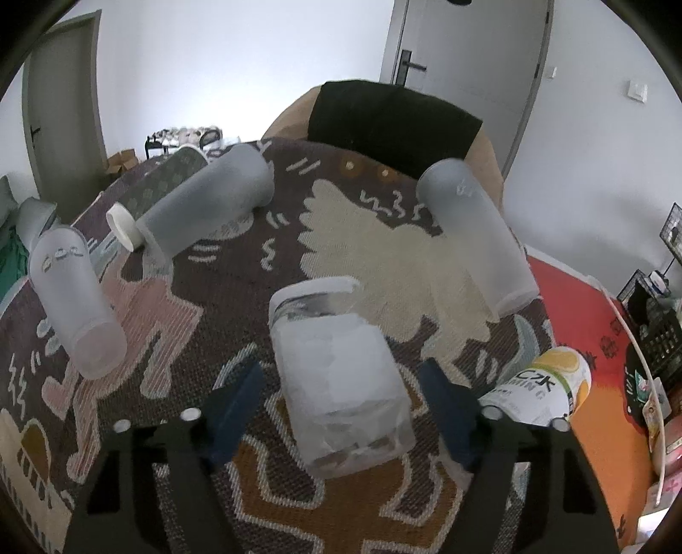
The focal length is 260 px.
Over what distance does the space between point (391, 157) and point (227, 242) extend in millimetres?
317

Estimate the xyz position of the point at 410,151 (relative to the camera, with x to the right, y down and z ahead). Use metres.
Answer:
(0.123, -0.247, 0.402)

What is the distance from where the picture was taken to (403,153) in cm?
40.5

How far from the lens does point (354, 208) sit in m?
0.339

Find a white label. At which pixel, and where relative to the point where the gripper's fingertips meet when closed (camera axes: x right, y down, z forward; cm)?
(341,379), offset (-0.1, 0.4, -1.4)

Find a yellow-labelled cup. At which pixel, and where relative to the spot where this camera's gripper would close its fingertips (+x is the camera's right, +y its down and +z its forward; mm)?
(541,392), offset (125, 27, -10)

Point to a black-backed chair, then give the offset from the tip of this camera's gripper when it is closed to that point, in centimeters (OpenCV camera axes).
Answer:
[392, 124], offset (9.3, -34.1, 27.1)

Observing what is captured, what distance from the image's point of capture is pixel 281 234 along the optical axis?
283mm

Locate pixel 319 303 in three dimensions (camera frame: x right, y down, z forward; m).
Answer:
(-0.012, 0.006, 0.143)

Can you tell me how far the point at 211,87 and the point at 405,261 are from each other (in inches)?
75.20

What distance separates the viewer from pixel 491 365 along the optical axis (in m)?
0.200

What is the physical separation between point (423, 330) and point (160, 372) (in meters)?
0.218

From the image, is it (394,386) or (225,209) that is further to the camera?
(225,209)

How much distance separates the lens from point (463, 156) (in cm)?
38.2

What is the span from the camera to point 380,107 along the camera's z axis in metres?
0.399

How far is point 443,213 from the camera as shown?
0.294 meters

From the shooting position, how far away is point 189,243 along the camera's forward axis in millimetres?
243

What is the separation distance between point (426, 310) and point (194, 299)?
0.211 metres

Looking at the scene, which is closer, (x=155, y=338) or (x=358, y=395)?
(x=358, y=395)

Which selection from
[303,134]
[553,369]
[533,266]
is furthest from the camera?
[303,134]
